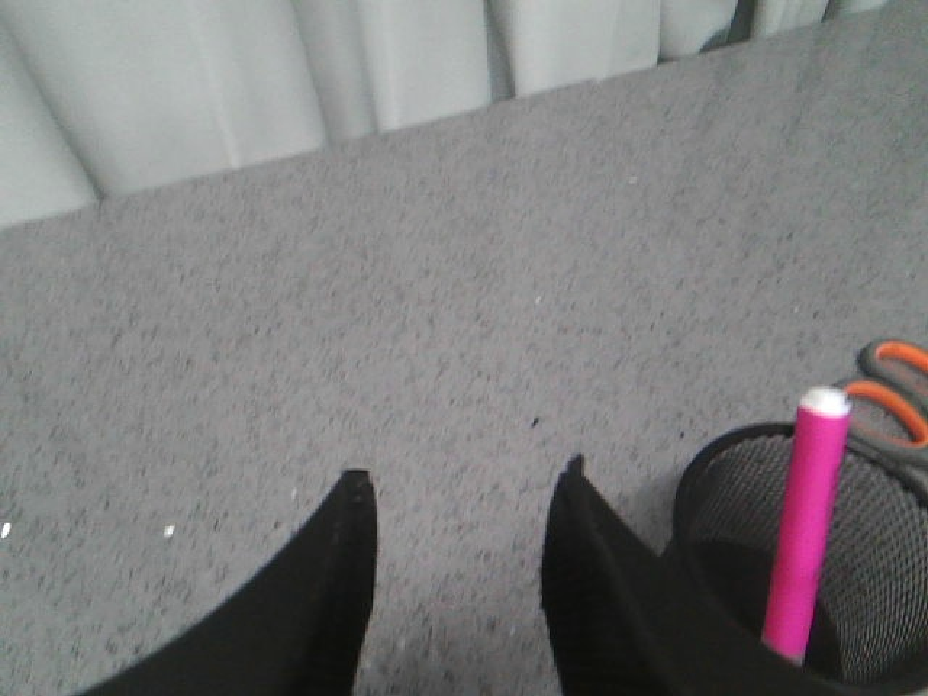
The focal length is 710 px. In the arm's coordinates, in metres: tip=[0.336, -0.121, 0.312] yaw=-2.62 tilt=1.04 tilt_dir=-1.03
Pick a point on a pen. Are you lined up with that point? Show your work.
Pen: at (806, 529)
Spot straight below the gripper: below the picture
Gap right in the picture ≈ 0.114 m
Gap up in the picture ≈ 0.051 m
Picture right, in the arm's axes = (cos(yaw), sin(yaw)) = (cos(-2.62), sin(-2.62)) = (-0.867, -0.498)
Picture up, in the arm's axes = (-sin(yaw), cos(yaw)) = (0.498, -0.867)
Move = gap right × picture right + gap up × picture up = 0.114 × (-0.867, -0.498) + 0.051 × (0.498, -0.867) = (-0.073, -0.101) m
Target = tip + move = (0.336, -0.121) + (-0.073, -0.101) = (0.263, -0.222) m
Length of the move = √((-0.073)² + (-0.101)²) = 0.125 m
Lined up (within 0.02 m)? 0.125 ≥ 0.02, so no
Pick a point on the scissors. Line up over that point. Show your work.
Scissors: at (893, 395)
Spot straight below the gripper: below the picture
Gap right in the picture ≈ 0.220 m
Gap up in the picture ≈ 0.157 m
Picture right, in the arm's axes = (cos(yaw), sin(yaw)) = (cos(-2.62), sin(-2.62)) = (-0.867, -0.498)
Picture up, in the arm's axes = (-sin(yaw), cos(yaw)) = (0.498, -0.867)
Move = gap right × picture right + gap up × picture up = 0.220 × (-0.867, -0.498) + 0.157 × (0.498, -0.867) = (-0.113, -0.246) m
Target = tip + move = (0.336, -0.121) + (-0.113, -0.246) = (0.223, -0.367) m
Length of the move = √((-0.113)² + (-0.246)²) = 0.271 m
Lined up before the move (within 0.02 m)? 0.271 ≥ 0.02, so no
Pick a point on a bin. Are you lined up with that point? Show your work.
Bin: at (885, 580)
Spot straight below the gripper: below the picture
Gap right in the picture ≈ 0.151 m
Gap up in the picture ≈ 0.044 m
Picture right, in the arm's axes = (cos(yaw), sin(yaw)) = (cos(-2.62), sin(-2.62)) = (-0.867, -0.498)
Picture up, in the arm's axes = (-sin(yaw), cos(yaw)) = (0.498, -0.867)
Move = gap right × picture right + gap up × picture up = 0.151 × (-0.867, -0.498) + 0.044 × (0.498, -0.867) = (-0.109, -0.113) m
Target = tip + move = (0.336, -0.121) + (-0.109, -0.113) = (0.227, -0.234) m
Length of the move = √((-0.109)² + (-0.113)²) = 0.157 m
Lined up (within 0.02 m)? 0.157 ≥ 0.02, so no
